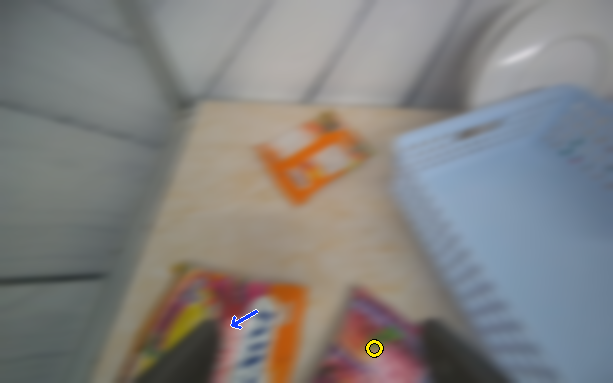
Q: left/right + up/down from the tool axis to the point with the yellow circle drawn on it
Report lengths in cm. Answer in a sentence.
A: Along its own axes, the gripper should go toward the point with the yellow circle drawn on it by 6.4 cm to the right and 14.4 cm down.
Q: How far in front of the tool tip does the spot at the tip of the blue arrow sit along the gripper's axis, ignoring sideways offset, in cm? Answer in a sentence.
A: The forward offset of the spot at the tip of the blue arrow from the gripper's fingertips along the tool axis is 8.3 cm.
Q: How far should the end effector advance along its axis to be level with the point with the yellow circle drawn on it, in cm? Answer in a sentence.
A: Looking down the gripper's axis, the fingertips are behind the point with the yellow circle drawn on it by 7.5 cm.
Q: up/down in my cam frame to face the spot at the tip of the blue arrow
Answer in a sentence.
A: The gripper, to aim squarely at the spot at the tip of the blue arrow, must move in the image down.
